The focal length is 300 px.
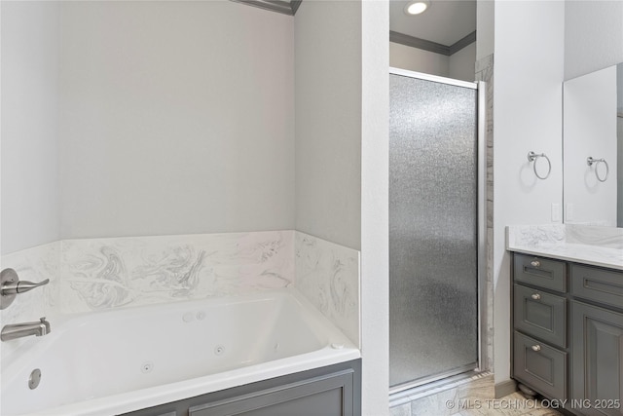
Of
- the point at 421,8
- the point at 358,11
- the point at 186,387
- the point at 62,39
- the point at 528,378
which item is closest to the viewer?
the point at 186,387

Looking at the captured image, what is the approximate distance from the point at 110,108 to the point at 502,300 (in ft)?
8.74

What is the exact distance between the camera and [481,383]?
190 cm

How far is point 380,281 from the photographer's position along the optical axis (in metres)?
1.25

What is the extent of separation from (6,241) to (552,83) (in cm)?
321

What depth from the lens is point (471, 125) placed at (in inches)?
76.2

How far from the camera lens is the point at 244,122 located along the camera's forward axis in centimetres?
192

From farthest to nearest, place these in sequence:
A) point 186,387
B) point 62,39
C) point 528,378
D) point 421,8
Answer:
point 421,8 → point 528,378 → point 62,39 → point 186,387

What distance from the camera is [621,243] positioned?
1.94 metres

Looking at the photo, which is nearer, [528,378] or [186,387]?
[186,387]

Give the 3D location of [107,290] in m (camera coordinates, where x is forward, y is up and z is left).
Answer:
(1.64, -0.45, 1.12)

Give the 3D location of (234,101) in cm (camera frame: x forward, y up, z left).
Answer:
(190, 67, 49)

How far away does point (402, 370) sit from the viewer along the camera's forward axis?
5.78 feet

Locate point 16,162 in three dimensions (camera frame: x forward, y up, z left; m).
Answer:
(1.16, 0.18, 1.14)

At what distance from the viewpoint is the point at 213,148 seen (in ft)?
6.07

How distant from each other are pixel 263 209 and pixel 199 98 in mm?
782

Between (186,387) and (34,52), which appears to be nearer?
(186,387)

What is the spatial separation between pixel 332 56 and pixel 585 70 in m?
1.93

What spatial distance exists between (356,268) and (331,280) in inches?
10.1

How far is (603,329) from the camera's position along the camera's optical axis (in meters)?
1.55

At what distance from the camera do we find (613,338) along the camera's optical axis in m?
1.50

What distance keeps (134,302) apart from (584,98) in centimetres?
322
